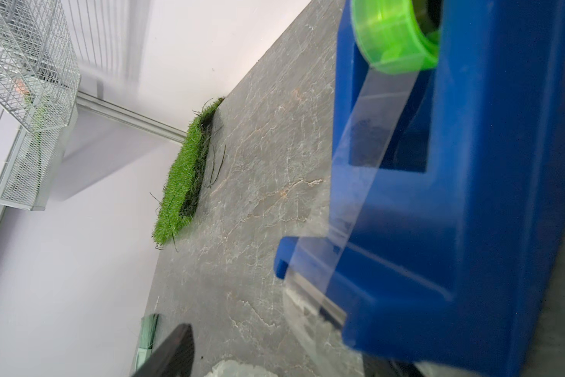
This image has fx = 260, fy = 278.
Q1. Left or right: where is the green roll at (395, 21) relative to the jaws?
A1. Right.

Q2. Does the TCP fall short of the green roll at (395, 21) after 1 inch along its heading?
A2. No.

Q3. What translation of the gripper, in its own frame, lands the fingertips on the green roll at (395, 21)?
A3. Right by 30 mm, then up by 95 mm, then forward by 14 mm.

